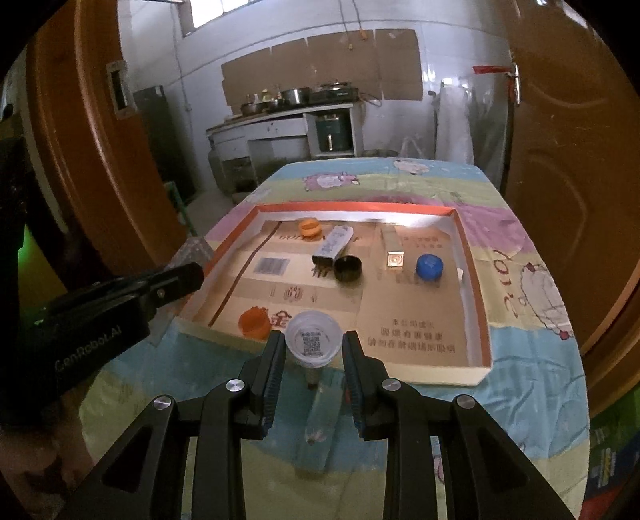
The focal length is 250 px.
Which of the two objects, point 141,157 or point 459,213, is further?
point 459,213

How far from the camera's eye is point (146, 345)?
234mm

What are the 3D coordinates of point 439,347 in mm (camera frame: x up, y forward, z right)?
(-62, 185, 105)

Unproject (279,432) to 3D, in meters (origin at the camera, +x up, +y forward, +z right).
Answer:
(-0.118, 0.156, -0.027)

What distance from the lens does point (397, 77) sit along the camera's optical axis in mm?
1411

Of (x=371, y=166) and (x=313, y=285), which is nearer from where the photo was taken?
(x=313, y=285)

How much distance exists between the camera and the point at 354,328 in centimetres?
21.6

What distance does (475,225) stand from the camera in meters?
0.306

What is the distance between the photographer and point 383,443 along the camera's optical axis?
0.454 ft

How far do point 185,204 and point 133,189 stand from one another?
262.5 centimetres

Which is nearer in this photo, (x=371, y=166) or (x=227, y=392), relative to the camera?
(x=227, y=392)

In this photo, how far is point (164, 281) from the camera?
0.120 meters

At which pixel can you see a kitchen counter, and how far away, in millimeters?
[279,119], 1491 millimeters

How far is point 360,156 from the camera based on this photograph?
1674mm

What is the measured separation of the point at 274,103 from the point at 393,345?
5.982ft

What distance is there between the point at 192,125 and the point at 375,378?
302.6 cm

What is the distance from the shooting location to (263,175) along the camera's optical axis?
1944 millimetres

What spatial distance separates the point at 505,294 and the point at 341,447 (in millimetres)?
221

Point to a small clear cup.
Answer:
(314, 340)
